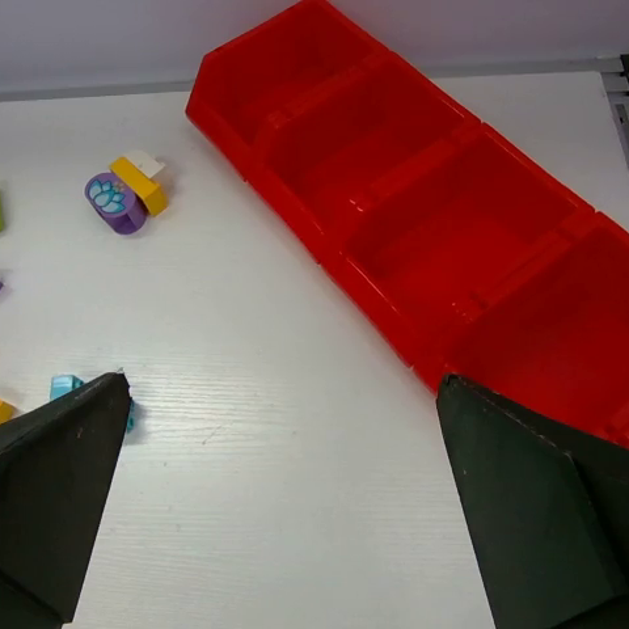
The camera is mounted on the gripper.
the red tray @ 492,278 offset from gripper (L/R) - 15 cm to the right
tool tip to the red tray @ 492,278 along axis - 18 cm
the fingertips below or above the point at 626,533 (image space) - above
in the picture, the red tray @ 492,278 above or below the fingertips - above
